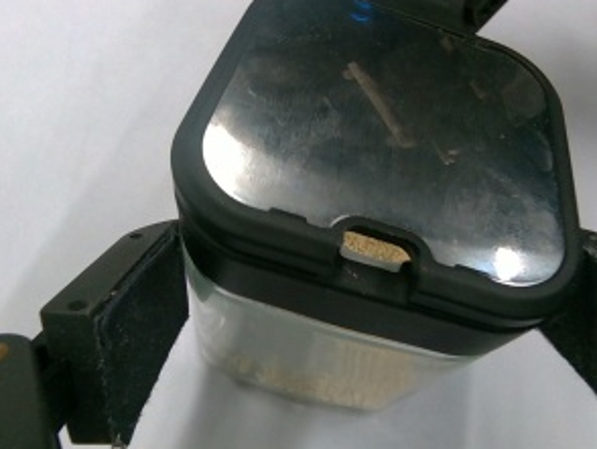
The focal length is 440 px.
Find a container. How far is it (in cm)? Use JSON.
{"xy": [372, 173], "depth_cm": 8.4}
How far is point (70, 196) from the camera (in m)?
0.161
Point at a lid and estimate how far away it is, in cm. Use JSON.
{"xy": [378, 120], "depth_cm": 9.2}
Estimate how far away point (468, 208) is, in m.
0.084
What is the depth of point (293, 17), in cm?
9.7
